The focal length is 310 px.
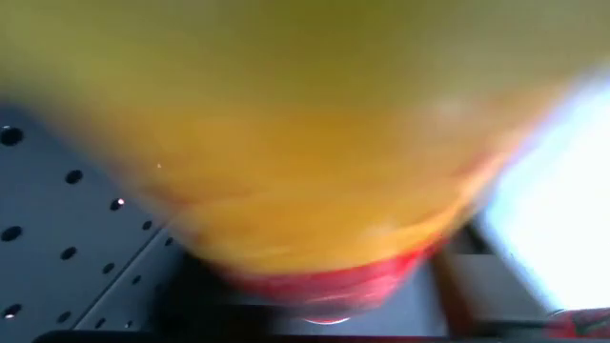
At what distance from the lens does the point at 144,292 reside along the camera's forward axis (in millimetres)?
173

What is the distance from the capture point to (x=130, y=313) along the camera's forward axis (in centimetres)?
16.9

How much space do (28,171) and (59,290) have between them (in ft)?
0.19

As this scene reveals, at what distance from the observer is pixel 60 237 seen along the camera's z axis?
11.4 centimetres

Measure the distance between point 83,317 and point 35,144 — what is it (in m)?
0.09

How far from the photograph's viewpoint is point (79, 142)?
0.10 metres

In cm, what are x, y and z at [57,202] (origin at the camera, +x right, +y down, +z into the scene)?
(-8.6, 1.0, 10.7)

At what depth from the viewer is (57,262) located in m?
0.12

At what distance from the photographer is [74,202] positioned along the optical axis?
0.11 m

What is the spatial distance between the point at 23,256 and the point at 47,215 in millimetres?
16

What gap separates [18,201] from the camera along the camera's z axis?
96 millimetres

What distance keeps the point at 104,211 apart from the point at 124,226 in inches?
0.62

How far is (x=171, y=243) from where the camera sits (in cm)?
17.4

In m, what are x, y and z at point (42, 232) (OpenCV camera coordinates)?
(-0.092, 0.020, 0.107)

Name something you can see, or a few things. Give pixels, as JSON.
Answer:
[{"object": "held can", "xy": [315, 143]}]
